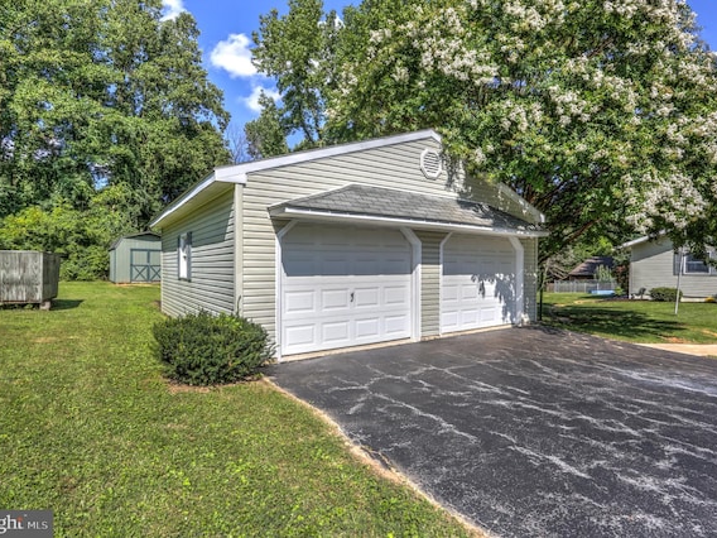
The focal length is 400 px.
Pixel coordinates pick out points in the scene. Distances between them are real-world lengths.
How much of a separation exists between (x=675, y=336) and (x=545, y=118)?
269 inches

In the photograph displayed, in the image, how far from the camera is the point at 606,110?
9.21m

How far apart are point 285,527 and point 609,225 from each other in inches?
473

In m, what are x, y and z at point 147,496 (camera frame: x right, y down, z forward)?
(-1.56, 1.68, 3.01)

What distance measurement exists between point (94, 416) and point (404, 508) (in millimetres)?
3627

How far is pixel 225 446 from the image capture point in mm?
3818

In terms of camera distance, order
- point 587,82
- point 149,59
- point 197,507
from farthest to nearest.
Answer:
point 149,59 > point 587,82 > point 197,507

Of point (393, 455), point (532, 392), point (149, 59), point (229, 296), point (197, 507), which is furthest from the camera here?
point (149, 59)

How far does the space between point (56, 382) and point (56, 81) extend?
2865cm

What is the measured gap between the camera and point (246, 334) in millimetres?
6051

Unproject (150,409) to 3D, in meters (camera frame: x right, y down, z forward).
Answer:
(-2.40, 1.63, 4.73)

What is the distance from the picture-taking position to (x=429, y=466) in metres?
3.52

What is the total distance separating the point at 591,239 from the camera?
11885 mm

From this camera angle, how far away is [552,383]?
6010 mm

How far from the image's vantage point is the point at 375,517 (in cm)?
281

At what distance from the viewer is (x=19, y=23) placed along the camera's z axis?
25.2 metres

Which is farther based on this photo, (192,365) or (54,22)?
(54,22)

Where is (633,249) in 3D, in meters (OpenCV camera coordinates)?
(15.59, -1.11, 22.32)

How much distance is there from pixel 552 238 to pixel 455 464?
11.5 meters

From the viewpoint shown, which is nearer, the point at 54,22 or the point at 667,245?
the point at 667,245

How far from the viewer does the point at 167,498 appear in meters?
3.00

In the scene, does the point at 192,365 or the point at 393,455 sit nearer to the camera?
the point at 393,455

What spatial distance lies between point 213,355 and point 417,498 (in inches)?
143
